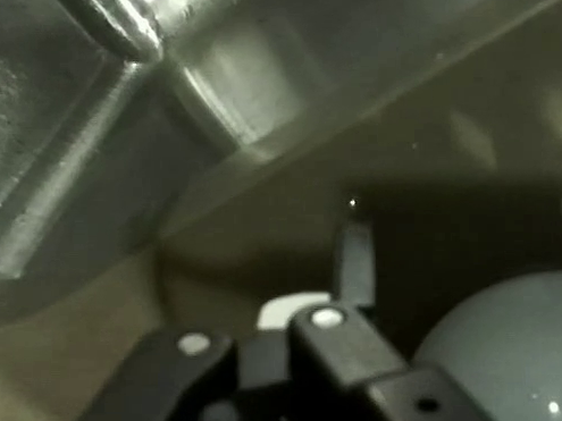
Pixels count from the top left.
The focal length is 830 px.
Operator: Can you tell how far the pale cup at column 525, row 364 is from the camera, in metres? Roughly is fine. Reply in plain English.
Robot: From the viewpoint of this photo, the pale cup at column 525, row 364 is 0.16 metres away.
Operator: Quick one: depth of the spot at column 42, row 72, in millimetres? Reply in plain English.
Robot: The spot at column 42, row 72 appears at a camera distance of 324 millimetres.
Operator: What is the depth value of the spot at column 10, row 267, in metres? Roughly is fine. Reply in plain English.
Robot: From the lens, the spot at column 10, row 267 is about 0.24 metres away.
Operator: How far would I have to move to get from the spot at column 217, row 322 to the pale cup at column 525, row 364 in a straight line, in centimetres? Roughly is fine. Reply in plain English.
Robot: The segment joining the spot at column 217, row 322 and the pale cup at column 525, row 364 has a length of 8 centimetres.
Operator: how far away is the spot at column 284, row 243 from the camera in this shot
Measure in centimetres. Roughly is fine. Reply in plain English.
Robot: The spot at column 284, row 243 lies at roughly 20 centimetres from the camera.
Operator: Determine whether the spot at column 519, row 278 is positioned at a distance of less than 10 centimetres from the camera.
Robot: no
